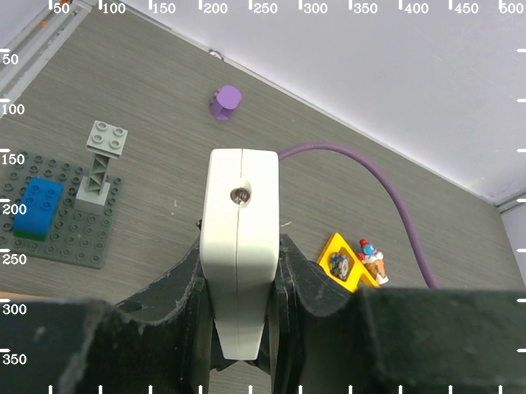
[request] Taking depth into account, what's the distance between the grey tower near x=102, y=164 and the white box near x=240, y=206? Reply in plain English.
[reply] About 32.8 cm apart.
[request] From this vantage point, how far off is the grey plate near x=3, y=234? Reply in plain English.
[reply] Close to 37.1 cm.
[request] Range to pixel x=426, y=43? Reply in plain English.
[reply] About 69.9 cm from the camera.
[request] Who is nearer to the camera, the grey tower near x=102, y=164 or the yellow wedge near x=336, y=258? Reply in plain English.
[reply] The grey tower is nearer the lens.
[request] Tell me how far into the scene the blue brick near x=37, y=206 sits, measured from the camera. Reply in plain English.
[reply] The depth is 36.3 cm.
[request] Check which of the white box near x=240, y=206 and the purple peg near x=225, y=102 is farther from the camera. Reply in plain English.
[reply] I think the purple peg.
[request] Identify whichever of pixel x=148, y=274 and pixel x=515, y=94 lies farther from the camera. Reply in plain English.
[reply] Pixel x=515, y=94, I'd say.
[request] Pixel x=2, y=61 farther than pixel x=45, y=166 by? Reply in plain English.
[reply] Estimated 6.5 cm.
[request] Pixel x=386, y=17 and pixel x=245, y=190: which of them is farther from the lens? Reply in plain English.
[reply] My answer is pixel x=386, y=17.
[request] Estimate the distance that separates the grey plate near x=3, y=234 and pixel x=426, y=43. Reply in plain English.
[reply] They're about 76.3 cm apart.
